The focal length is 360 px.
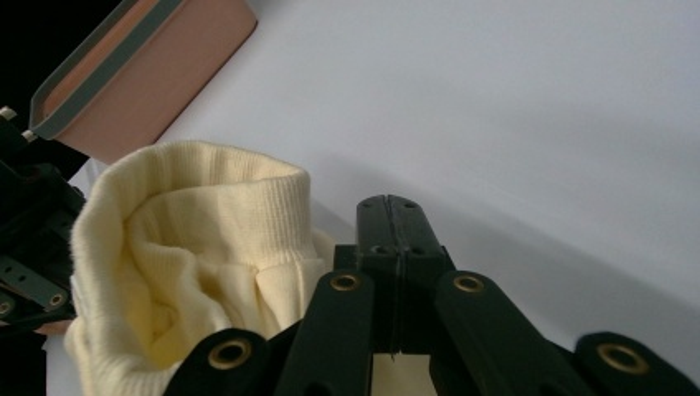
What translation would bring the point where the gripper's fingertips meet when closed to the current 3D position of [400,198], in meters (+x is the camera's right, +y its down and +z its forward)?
(0.009, -0.006, 0.011)

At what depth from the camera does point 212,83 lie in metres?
0.41

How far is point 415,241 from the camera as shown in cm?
8.4

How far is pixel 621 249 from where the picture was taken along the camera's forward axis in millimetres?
131

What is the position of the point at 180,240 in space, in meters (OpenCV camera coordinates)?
(-0.063, 0.016, 0.133)

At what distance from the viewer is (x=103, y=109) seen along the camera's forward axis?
36.5cm

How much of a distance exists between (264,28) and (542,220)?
381 mm

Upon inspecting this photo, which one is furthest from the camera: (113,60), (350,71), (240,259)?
(113,60)

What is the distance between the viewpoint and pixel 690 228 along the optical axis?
12.4 centimetres

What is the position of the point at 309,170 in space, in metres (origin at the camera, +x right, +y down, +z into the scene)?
(-0.027, -0.019, 0.246)

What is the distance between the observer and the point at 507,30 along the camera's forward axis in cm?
21.6

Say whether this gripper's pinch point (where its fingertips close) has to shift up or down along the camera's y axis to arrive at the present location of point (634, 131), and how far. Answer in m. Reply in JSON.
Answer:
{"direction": "up", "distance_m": 0.035}

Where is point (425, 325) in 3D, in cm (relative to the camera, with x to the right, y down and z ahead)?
(1.7, 2.8, 7.9)

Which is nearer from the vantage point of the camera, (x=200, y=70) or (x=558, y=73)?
(x=558, y=73)

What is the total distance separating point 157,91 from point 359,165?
0.29 metres

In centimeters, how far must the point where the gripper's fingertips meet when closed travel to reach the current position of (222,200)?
5.3

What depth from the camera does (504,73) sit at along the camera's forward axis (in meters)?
0.20

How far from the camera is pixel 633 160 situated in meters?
0.14

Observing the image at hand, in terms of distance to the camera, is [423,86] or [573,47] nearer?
[573,47]

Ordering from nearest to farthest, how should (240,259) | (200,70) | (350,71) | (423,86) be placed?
(240,259), (423,86), (350,71), (200,70)

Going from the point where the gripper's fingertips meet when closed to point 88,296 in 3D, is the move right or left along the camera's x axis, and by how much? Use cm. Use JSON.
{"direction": "left", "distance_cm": 6.6}

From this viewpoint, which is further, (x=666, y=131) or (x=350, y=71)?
(x=350, y=71)

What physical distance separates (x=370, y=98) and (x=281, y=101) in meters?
0.10

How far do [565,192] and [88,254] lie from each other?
0.552 ft

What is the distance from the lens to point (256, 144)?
29.9 cm

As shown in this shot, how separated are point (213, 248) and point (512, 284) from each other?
117 mm

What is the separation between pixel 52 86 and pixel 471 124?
1.804 feet
